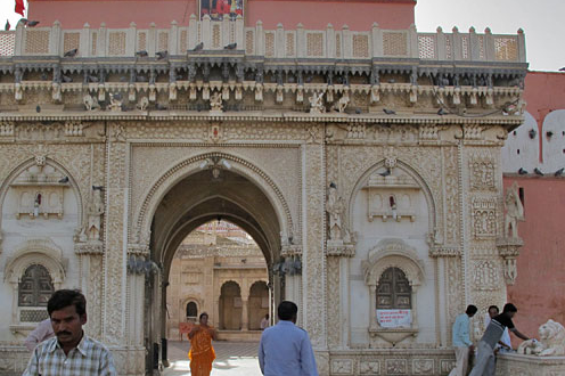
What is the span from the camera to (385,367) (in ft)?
40.2

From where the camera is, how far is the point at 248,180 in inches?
530

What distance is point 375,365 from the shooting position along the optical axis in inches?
482

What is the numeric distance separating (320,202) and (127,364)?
4.63 meters

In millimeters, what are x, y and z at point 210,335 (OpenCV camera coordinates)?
(-1314, 2681, 12040)

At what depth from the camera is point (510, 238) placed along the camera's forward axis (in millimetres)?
12630

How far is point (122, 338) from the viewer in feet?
39.0

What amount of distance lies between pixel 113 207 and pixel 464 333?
668 centimetres

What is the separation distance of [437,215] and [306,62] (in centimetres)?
383

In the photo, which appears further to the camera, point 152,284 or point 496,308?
point 152,284

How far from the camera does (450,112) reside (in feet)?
43.6

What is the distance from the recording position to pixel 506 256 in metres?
12.7

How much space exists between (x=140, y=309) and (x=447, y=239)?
234 inches

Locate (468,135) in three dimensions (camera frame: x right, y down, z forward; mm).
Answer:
(3579, -1014, 13282)

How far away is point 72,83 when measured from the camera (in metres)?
12.6

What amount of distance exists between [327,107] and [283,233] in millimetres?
2571

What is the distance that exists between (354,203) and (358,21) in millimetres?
4804

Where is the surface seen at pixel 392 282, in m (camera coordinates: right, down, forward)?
(2.06, 1.78, 12.76)

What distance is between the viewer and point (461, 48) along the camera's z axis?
13.4 meters

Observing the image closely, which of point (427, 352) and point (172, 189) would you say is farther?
point (172, 189)
